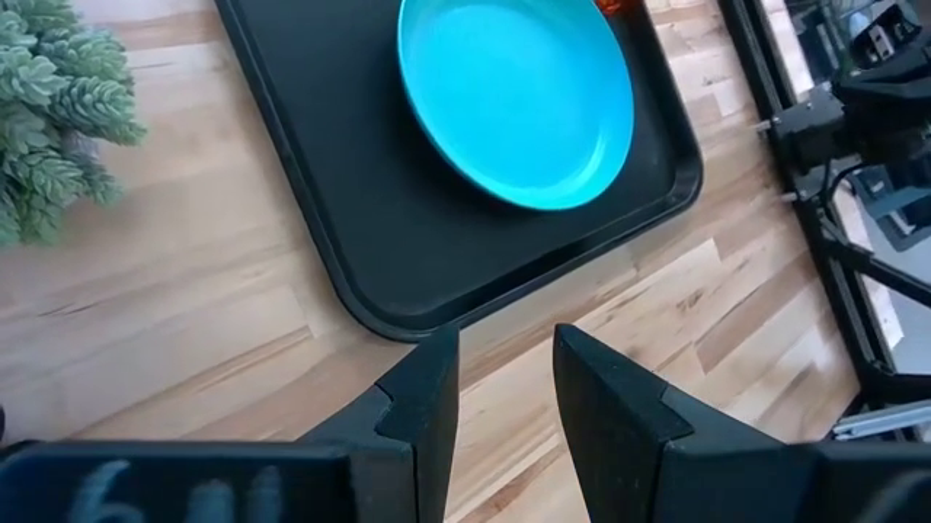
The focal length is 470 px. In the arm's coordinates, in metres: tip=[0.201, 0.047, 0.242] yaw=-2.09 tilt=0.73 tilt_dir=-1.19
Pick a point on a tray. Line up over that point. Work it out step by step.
Tray: at (422, 259)
Going straight down, the gripper lands at: (305, 357)
Gap right in the image: about 0.085 m
Gap up in the image: about 0.079 m
Image right, in the arm's axes = (cos(yaw), sin(yaw)) = (cos(-2.09), sin(-2.09)) = (-0.496, -0.868)
Image up, in the arm's axes = (-sin(yaw), cos(yaw)) = (0.868, -0.496)
Move = gap right * image right + gap up * image up = 0.085 * (-0.496, -0.868) + 0.079 * (0.868, -0.496) = (0.026, -0.113) m
New position = tip + move = (0.201, 0.047) + (0.026, -0.113) = (0.227, -0.066) m
Length of the move = sqrt(0.026^2 + (-0.113)^2) = 0.116 m
Already lined up (within 0.02 m)? 0.116 >= 0.02, so no
